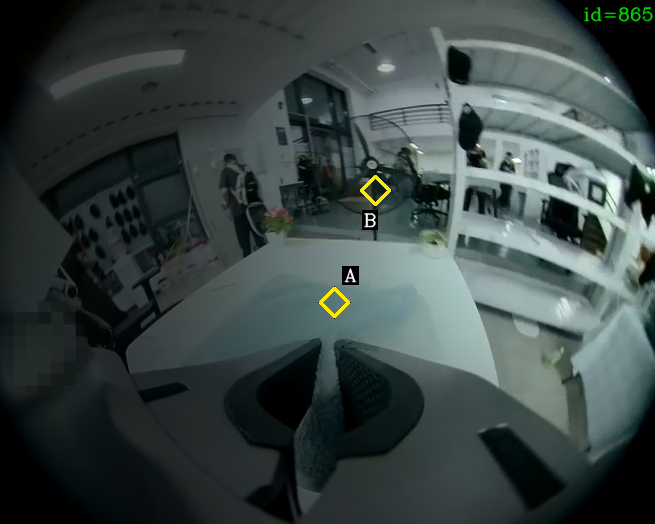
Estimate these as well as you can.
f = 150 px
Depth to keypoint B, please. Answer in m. 1.175
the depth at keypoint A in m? 0.304
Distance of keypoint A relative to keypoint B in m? 1.169
